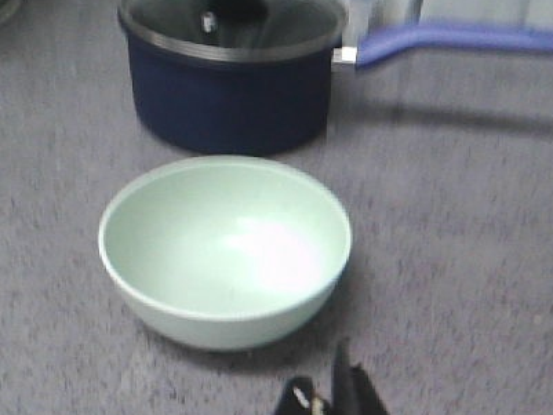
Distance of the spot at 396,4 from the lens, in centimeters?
73.2 centimeters

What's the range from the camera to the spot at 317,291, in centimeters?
33.3 centimeters

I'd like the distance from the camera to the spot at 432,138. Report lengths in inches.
21.9 inches

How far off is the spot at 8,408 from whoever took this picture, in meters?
0.339 meters

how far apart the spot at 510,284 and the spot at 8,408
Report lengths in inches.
11.6 inches

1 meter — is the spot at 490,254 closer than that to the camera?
yes

